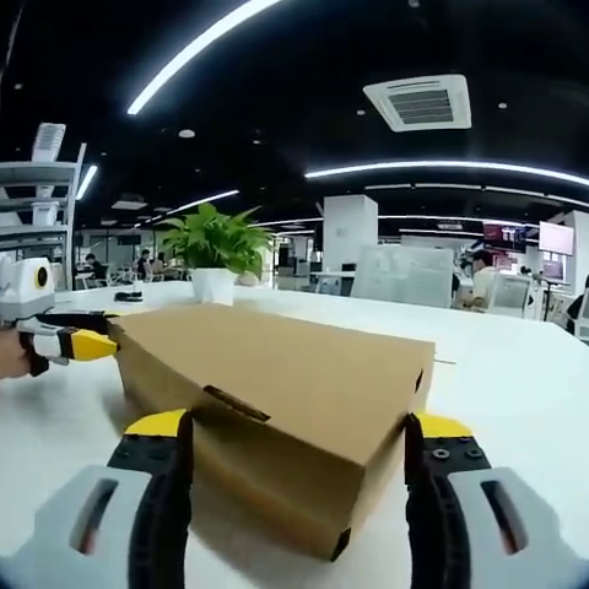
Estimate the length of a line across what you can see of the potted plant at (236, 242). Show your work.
Physical size ~ 26.8 cm
Edges: (187, 267), (263, 229)
Size in pixels = sqrt((263 - 187)**2 + (267 - 229)**2) = 85 px
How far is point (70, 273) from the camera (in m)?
1.512
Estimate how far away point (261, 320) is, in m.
0.230
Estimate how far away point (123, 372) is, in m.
0.206
